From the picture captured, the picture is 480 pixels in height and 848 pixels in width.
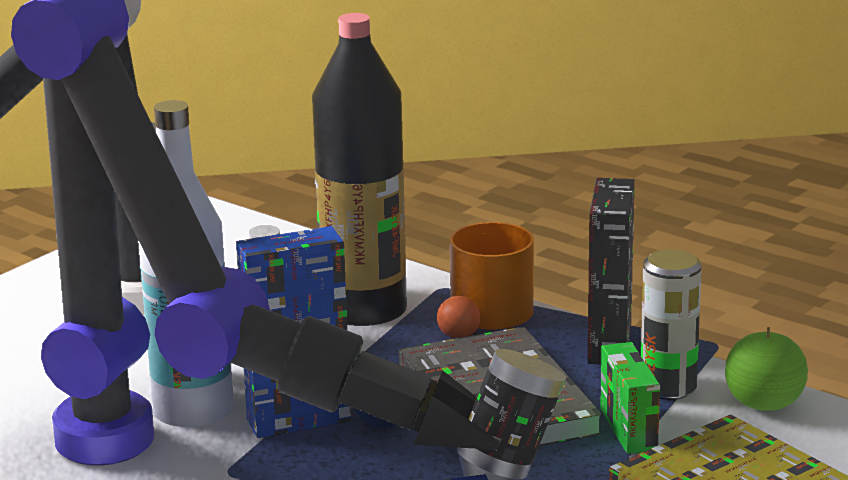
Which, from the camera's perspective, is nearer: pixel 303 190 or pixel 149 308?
pixel 149 308

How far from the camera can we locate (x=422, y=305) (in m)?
2.146

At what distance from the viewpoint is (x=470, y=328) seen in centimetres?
205.6

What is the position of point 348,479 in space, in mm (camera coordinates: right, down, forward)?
(-66, 210, 1832)

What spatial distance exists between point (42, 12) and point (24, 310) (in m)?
0.536

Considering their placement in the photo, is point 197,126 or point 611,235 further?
point 197,126

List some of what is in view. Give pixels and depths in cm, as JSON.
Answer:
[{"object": "box", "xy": [629, 397], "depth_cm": 183.8}, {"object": "mug", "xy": [494, 272], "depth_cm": 206.7}]

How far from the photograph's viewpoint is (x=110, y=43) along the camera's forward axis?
1.729 m

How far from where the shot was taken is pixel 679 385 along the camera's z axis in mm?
1942

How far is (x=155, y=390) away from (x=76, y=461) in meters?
0.107

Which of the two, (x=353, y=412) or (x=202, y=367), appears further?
(x=353, y=412)

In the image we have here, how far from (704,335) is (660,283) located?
1718 mm

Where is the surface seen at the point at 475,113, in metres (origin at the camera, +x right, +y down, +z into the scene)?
(0.106, -0.261, 4.320)

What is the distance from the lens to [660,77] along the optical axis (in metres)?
4.341

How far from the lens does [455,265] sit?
208.8cm

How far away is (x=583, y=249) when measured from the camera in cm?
392.9

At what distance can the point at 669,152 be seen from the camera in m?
4.364

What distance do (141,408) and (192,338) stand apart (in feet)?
0.691
